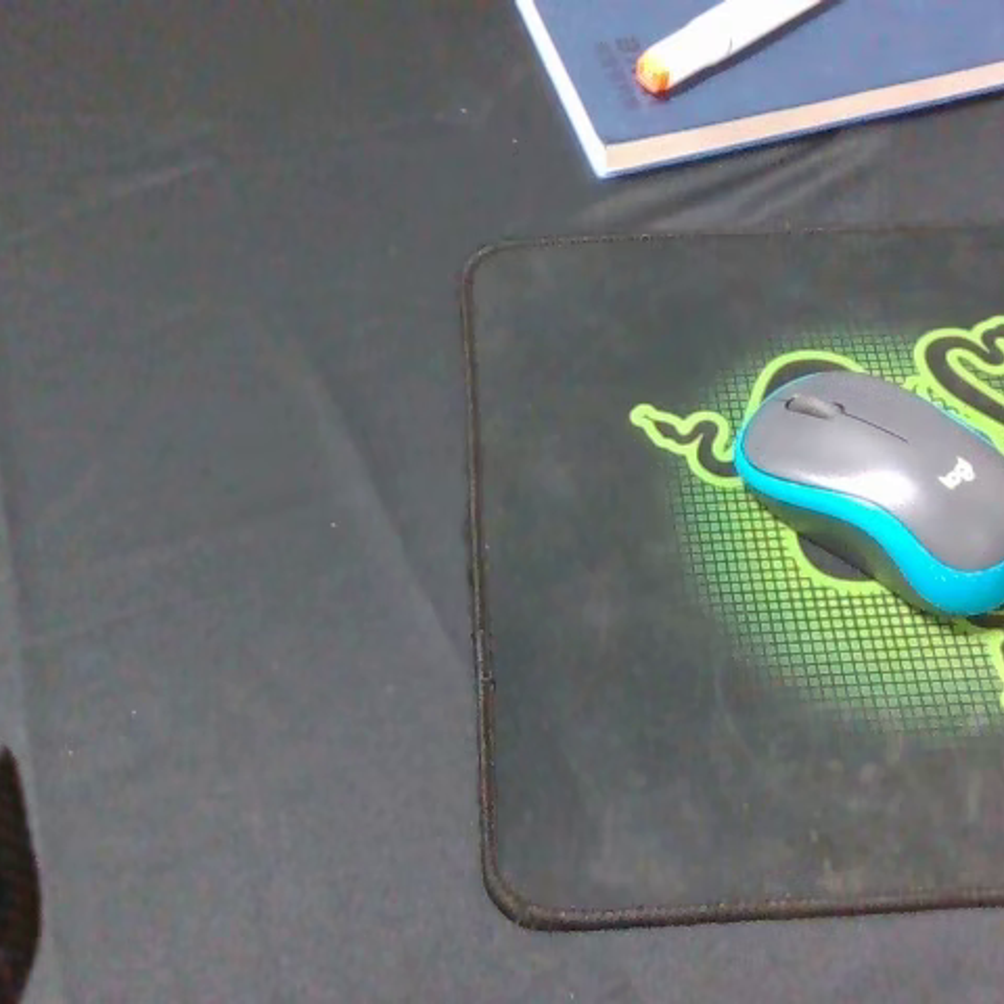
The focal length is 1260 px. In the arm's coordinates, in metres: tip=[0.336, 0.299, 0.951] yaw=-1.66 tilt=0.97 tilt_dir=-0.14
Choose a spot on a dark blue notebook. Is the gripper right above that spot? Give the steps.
Dark blue notebook: at (862, 61)
Where the gripper would land: below the image
Gap right in the image ≈ 0.152 m
Gap up in the image ≈ 0.370 m
Image right, in the arm's axes = (cos(yaw), sin(yaw)) = (cos(-1.66), sin(-1.66)) = (-0.089, -0.996)
Image up, in the arm's axes = (-sin(yaw), cos(yaw)) = (0.996, -0.089)
Move = gap right * image right + gap up * image up = 0.152 * (-0.089, -0.996) + 0.370 * (0.996, -0.089) = (0.355, -0.184) m
New position = tip + move = (0.336, 0.299) + (0.355, -0.184) = (0.691, 0.115) m
Distance to move = sqrt(0.355^2 + (-0.184)^2) = 0.400 m
Lined up (within 0.02 m)? 0.400 >= 0.02, so no
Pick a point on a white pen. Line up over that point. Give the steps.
White pen: at (657, 63)
Where the gripper would land: below the image
Gap right in the image ≈ 0.068 m
Gap up in the image ≈ 0.352 m
Image right, in the arm's axes = (cos(yaw), sin(yaw)) = (cos(-1.66), sin(-1.66)) = (-0.089, -0.996)
Image up, in the arm's axes = (-sin(yaw), cos(yaw)) = (0.996, -0.089)
Move = gap right * image right + gap up * image up = 0.068 * (-0.089, -0.996) + 0.352 * (0.996, -0.089) = (0.345, -0.099) m
New position = tip + move = (0.336, 0.299) + (0.345, -0.099) = (0.681, 0.200) m
Distance to move = sqrt(0.345^2 + (-0.099)^2) = 0.359 m
Already lined up (within 0.02 m)? 0.359 >= 0.02, so no
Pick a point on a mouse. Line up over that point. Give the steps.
Mouse: at (858, 461)
Where the gripper would land: below the image
Gap right in the image ≈ 0.112 m
Gap up in the image ≈ 0.167 m
Image right, in the arm's axes = (cos(yaw), sin(yaw)) = (cos(-1.66), sin(-1.66)) = (-0.089, -0.996)
Image up, in the arm's axes = (-sin(yaw), cos(yaw)) = (0.996, -0.089)
Move = gap right * image right + gap up * image up = 0.112 * (-0.089, -0.996) + 0.167 * (0.996, -0.089) = (0.156, -0.126) m
New position = tip + move = (0.336, 0.299) + (0.156, -0.126) = (0.492, 0.173) m
Distance to move = sqrt(0.156^2 + (-0.126)^2) = 0.201 m
Already lined up (within 0.02 m)? 0.201 >= 0.02, so no
